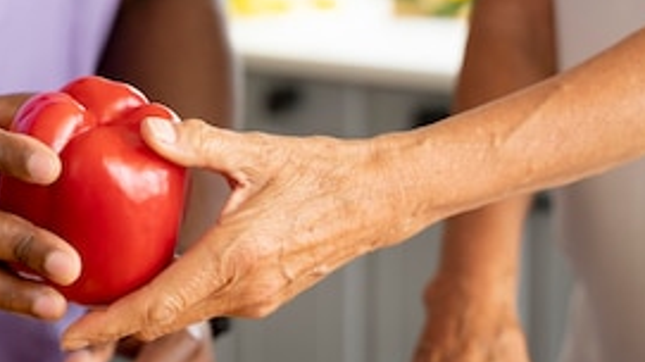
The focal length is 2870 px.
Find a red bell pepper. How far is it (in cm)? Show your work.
Position in the image: (101, 186)
Opposite edges: (72, 82), (129, 291)
Size in pixels = √((129 - 72)² + (291 - 82)²) = 217 px
Actual size ≈ 9.8 cm
Depth = focal length × actual size / size in pixels = 2870 × 9.8 / 217 = 129.6 cm
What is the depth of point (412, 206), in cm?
133.1
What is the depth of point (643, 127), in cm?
137.1
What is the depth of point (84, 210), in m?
1.290
